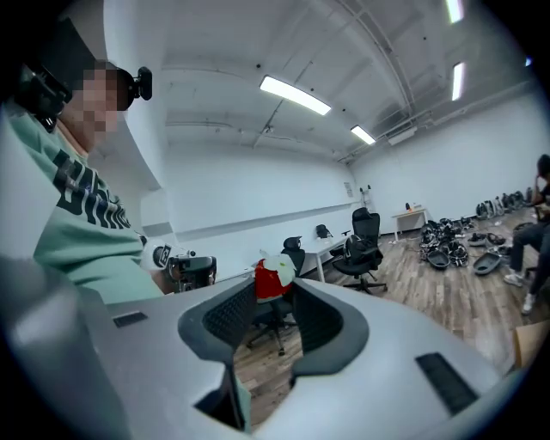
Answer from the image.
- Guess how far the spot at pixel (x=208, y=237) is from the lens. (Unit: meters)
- I'd estimate 1.942 m.
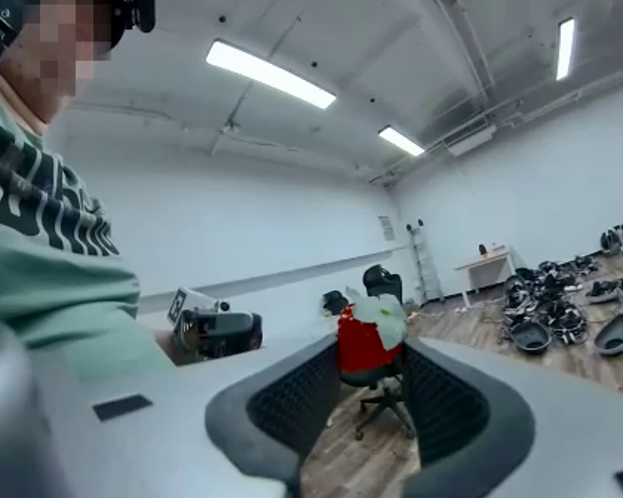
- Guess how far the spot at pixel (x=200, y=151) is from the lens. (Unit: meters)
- I'd estimate 2.583 m.
